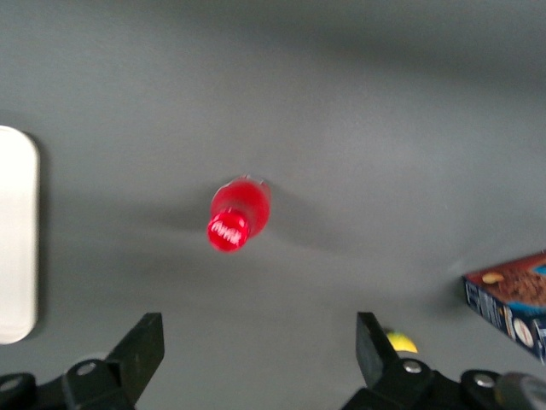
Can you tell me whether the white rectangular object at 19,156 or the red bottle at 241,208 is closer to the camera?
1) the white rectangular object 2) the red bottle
2) the red bottle
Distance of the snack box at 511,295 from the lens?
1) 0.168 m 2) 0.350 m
2) 0.350 m
